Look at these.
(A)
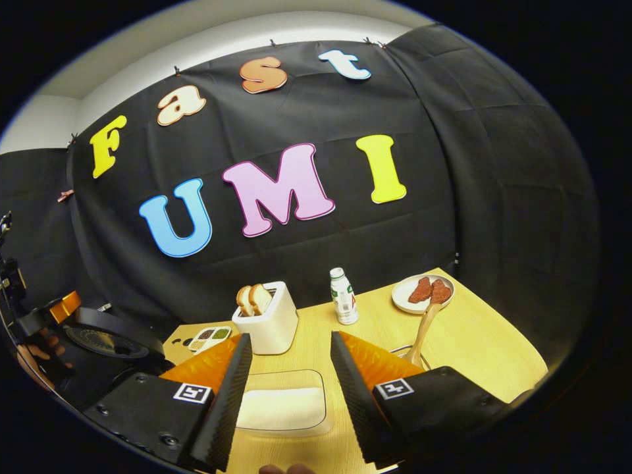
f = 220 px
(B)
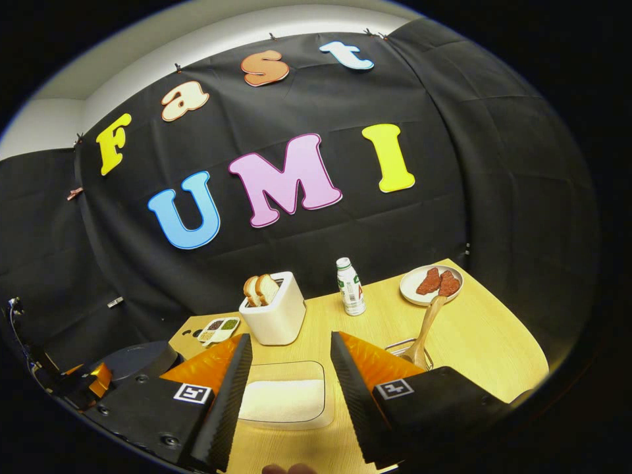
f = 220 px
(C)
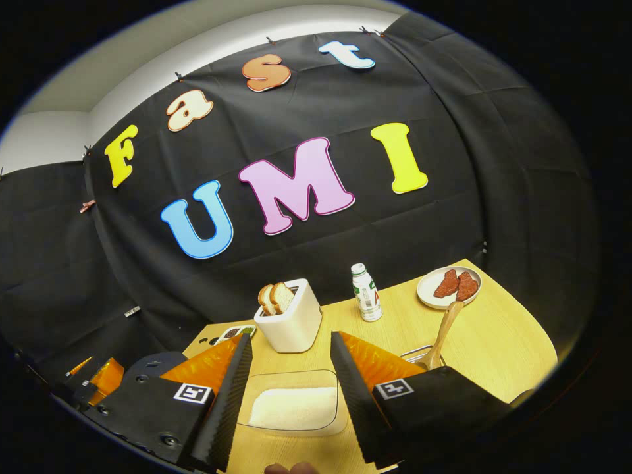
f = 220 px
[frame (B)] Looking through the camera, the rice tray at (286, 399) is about 313 mm away.
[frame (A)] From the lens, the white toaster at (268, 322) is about 486 mm away.
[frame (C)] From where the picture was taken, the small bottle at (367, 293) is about 545 mm away.
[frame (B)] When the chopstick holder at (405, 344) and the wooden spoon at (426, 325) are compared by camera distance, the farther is the chopstick holder.
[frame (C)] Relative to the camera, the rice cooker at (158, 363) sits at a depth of 311 mm.
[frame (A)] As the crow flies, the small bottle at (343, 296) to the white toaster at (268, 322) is 221 mm.
